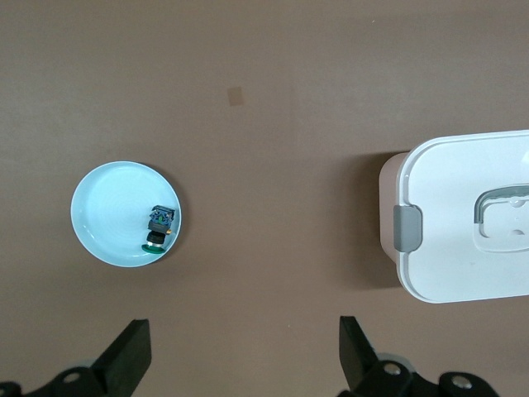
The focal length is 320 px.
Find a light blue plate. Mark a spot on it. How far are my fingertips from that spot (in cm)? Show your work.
Where the fingertips would meet: pixel (246, 323), depth ≈ 16.4 cm
Light blue plate: pixel (114, 198), depth ≈ 55.8 cm
Ahead = object depth − fingertip depth = 55.8 − 16.4 = 39.4 cm
Right of the fingertips ≈ -25.7 cm
Down from the fingertips ≈ -6.8 cm
Straight-line distance = √(ahead² + right² + down²) = √(39.4² + (-25.7)² + (-6.8)²) = 47.5 cm
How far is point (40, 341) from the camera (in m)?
0.590
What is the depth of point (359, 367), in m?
0.115
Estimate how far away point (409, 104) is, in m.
0.565
